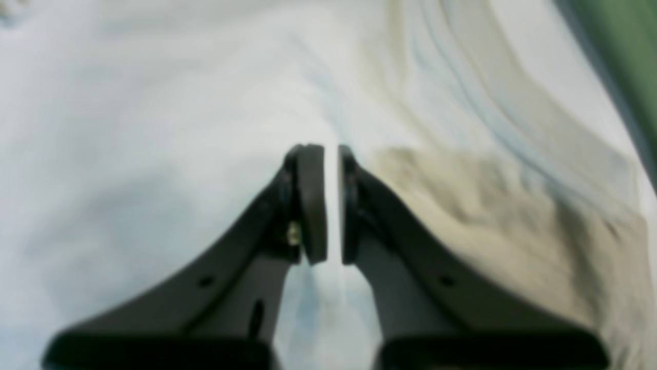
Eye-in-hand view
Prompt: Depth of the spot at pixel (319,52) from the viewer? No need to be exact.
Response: 15 cm

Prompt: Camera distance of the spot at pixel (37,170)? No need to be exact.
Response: 18 cm

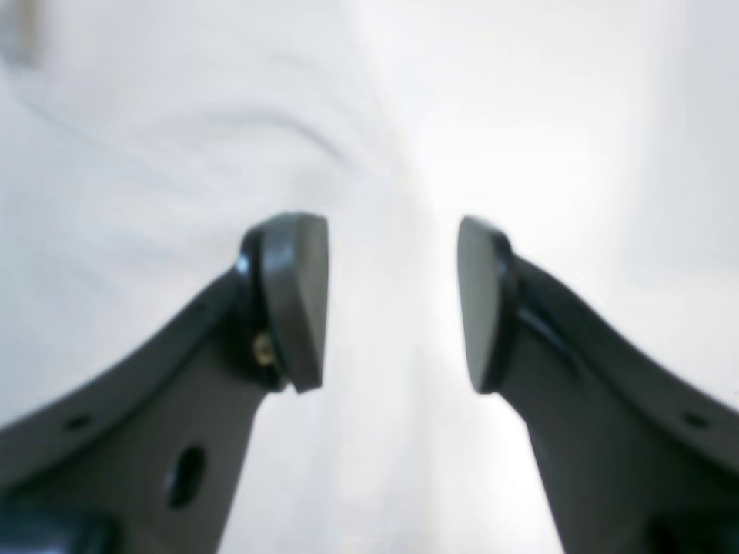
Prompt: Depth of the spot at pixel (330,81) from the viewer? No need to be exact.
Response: 20 cm

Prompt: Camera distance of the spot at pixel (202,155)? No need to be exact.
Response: 20 cm

